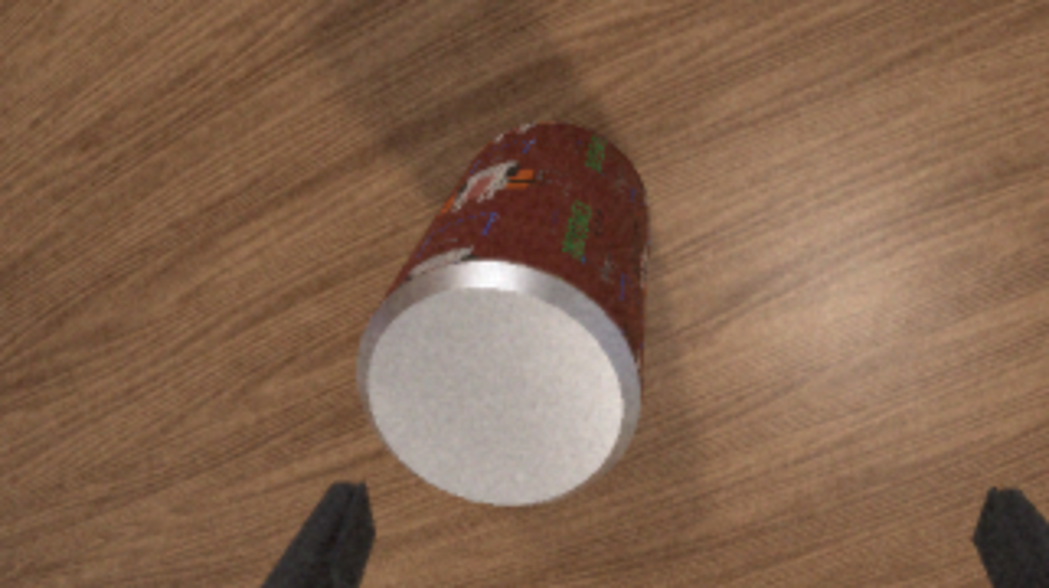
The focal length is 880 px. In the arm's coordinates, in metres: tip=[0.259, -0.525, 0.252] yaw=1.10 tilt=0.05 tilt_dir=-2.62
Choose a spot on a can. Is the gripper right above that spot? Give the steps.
Can: pixel (517, 325)
Spot straight below the gripper: (673, 129)
Error right in the picture ≈ -0.033 m
Error up in the picture ≈ -0.010 m
Picture right, in the arm's axes = (cos(yaw), sin(yaw)) = (cos(1.10), sin(1.10)) = (0.454, 0.891)
Picture up, in the arm's axes = (-sin(yaw), cos(yaw)) = (-0.891, 0.454)
Move = error right · picture right + error up · picture up = -0.033 · (0.454, 0.891) + (-0.010) · (-0.891, 0.454) = (-0.006, -0.034) m
Goal = tip + move = (0.259, -0.525) + (-0.006, -0.034) = (0.253, -0.559) m
Distance to move = √((-0.006)² + (-0.034)²) = 0.035 m
Lined up (within 0.02 m)? 0.035 ≥ 0.02, so no
